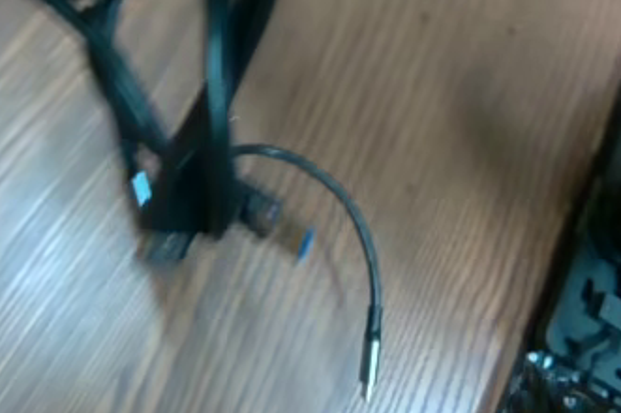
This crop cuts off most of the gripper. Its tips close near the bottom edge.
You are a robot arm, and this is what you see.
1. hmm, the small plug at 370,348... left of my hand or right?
right
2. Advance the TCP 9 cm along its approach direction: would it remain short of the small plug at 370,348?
yes
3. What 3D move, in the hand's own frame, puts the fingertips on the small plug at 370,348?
right by 8.4 cm, down by 17.8 cm, forward by 21.0 cm
